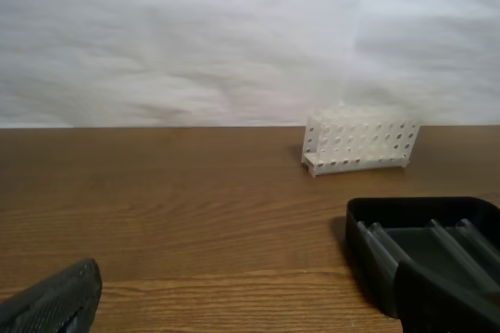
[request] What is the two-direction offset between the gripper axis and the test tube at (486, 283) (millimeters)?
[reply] 241 mm to the right; 165 mm down
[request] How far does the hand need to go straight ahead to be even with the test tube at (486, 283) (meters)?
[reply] 0.154 m
